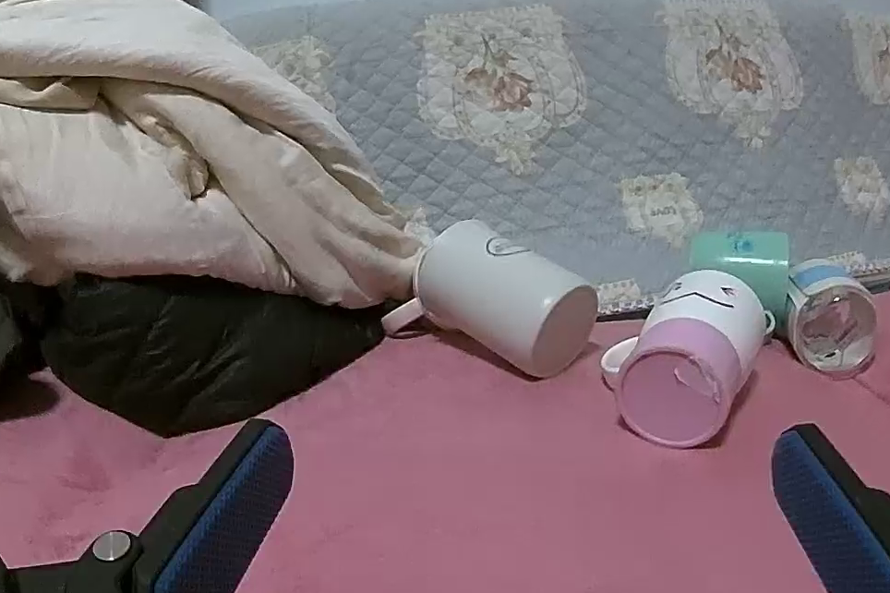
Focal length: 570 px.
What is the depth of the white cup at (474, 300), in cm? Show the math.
True span ≈ 13.2 cm
Edge pixels: (416, 268), (576, 356)
Span in pixels = √((576 - 416)² + (356 - 268)²) = 183 px
Depth = focal length × true span / span in pixels = 570 × 13.2 / 183 = 41.1 cm
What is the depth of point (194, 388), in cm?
30.8
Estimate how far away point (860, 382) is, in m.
0.396
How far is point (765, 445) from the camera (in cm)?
28.9
